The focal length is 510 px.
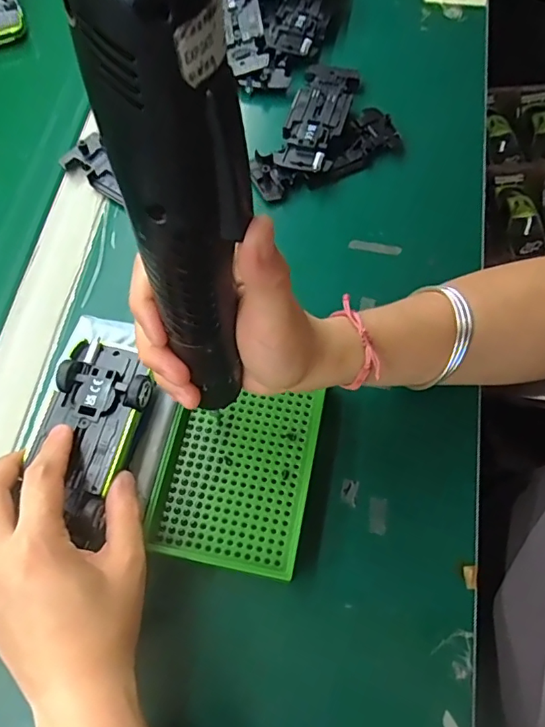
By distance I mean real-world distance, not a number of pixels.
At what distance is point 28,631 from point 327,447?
0.192m

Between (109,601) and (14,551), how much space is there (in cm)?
4.9

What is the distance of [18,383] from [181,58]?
0.936 feet

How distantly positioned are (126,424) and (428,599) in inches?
8.07

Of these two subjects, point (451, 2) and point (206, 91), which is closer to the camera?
point (206, 91)

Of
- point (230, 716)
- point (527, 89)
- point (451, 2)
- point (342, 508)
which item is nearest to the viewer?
point (230, 716)

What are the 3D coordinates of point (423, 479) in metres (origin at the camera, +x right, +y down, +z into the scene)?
(0.097, 0.075, 0.323)

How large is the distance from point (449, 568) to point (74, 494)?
223 mm

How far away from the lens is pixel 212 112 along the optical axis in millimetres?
149

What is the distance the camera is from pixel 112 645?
224 mm

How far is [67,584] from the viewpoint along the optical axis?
8.75 inches

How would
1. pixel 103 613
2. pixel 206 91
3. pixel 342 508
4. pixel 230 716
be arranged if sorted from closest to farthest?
pixel 206 91 < pixel 103 613 < pixel 230 716 < pixel 342 508

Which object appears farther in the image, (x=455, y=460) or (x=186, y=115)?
(x=455, y=460)

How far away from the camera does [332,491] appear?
317mm

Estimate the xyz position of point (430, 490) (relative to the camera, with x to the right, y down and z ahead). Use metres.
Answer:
(0.100, 0.082, 0.321)

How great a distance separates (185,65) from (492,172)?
669 millimetres

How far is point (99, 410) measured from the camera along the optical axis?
29.3 cm

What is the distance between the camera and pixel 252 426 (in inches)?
13.00

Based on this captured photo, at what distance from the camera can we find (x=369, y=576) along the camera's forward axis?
0.299 m

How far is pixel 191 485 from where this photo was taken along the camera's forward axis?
0.312 meters

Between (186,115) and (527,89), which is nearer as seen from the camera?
(186,115)

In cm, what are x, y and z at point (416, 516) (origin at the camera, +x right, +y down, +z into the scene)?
(9.1, 9.7, 31.6)

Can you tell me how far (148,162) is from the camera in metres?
0.155
